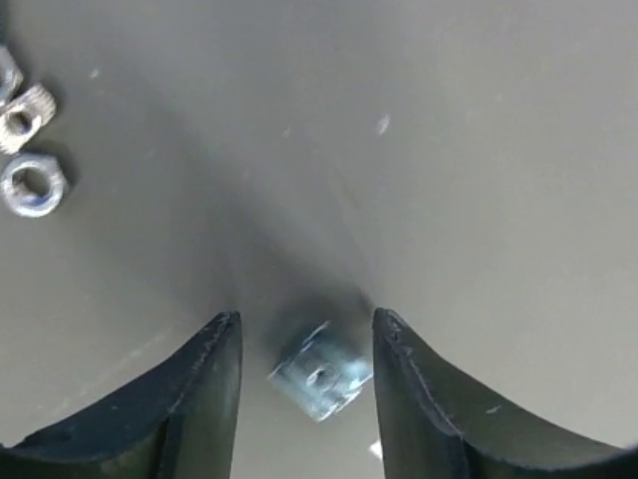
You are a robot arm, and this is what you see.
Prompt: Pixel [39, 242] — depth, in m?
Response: 0.139 meters

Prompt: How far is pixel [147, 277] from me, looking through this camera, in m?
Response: 0.144 meters

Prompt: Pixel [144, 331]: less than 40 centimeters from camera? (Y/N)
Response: Y

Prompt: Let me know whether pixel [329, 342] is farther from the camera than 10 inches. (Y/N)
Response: N

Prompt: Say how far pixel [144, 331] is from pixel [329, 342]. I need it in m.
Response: 0.047 meters

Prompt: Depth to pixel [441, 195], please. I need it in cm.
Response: 14.7 centimeters

